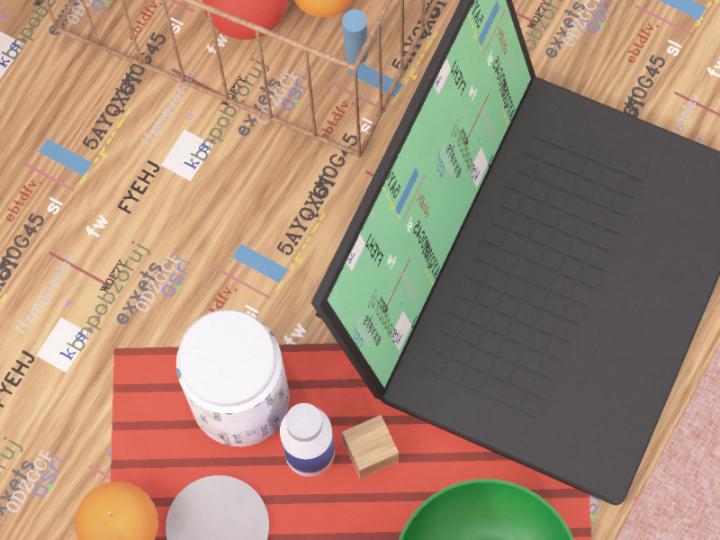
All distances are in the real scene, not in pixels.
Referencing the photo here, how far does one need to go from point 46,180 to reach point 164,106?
0.131 metres

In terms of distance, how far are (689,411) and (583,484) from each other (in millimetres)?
710

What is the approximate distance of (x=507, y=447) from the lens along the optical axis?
5.251ft

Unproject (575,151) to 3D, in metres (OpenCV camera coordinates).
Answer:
(0.200, -0.110, 1.690)

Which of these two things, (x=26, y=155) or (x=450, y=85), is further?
(x=26, y=155)

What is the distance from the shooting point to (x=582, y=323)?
1.636 m

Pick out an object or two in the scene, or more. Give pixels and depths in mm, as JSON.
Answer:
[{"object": "jar", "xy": [233, 377], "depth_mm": 1490}, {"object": "cylinder", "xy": [354, 34], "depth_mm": 1678}]

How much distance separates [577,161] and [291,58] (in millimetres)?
291

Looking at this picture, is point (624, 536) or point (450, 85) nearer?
point (450, 85)

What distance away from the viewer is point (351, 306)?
1488 mm

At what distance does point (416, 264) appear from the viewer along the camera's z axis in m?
1.589

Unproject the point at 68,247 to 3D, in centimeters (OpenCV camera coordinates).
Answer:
(-26.9, -2.1, 168.4)

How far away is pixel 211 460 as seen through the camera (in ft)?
5.297

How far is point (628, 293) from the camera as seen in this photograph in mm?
1645

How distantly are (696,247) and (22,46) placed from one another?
2.185ft

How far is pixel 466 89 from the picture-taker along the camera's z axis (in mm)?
1569

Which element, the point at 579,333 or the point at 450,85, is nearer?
the point at 450,85

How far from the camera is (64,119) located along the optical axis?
1.726 meters
